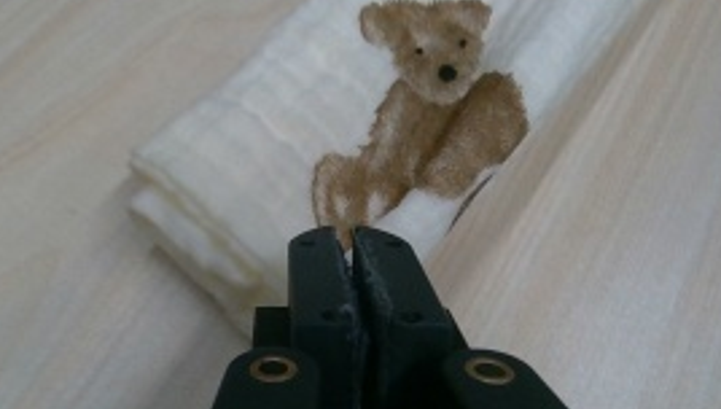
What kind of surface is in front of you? It is a pale surface with a wood-grain look.
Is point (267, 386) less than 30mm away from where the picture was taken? No.
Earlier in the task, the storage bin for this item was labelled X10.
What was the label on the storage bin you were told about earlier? X10
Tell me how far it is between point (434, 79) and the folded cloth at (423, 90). About 4mm.
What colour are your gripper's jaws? The gripper's jaws are black.
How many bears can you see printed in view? There is one bear in view.
